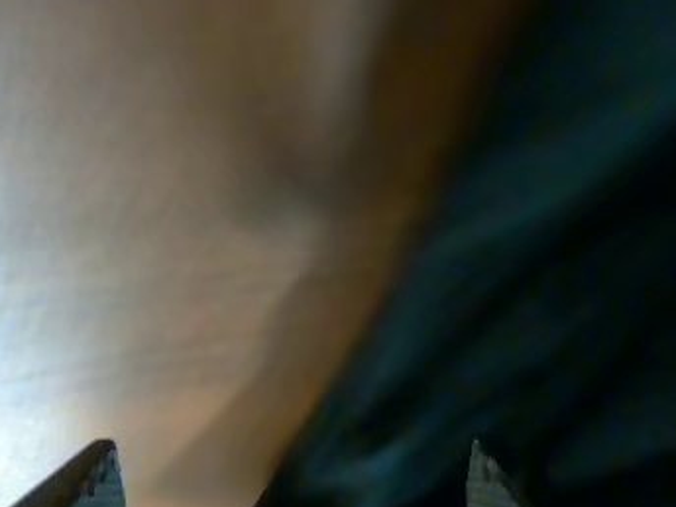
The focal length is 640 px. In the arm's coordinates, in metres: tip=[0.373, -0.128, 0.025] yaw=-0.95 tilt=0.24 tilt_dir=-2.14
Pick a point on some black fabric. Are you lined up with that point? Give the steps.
Black fabric: at (659, 301)
Where the gripper would land: (280, 311)
Gap right in the image ~ 0.073 m
Gap up in the image ~ 0.001 m
Image right, in the arm's axes = (cos(yaw), sin(yaw)) = (cos(-0.95), sin(-0.95)) = (0.582, -0.813)
Image up, in the arm's axes = (-sin(yaw), cos(yaw)) = (0.813, 0.582)
Move = gap right * image right + gap up * image up = 0.073 * (0.582, -0.813) + 0.001 * (0.813, 0.582) = (0.043, -0.059) m
Target = tip + move = (0.373, -0.128) + (0.043, -0.059) = (0.416, -0.187) m
Length of the move = sqrt(0.043**2 + (-0.059)**2) = 0.073 m
Lined up (within 0.02 m)? 0.073 >= 0.02, so no
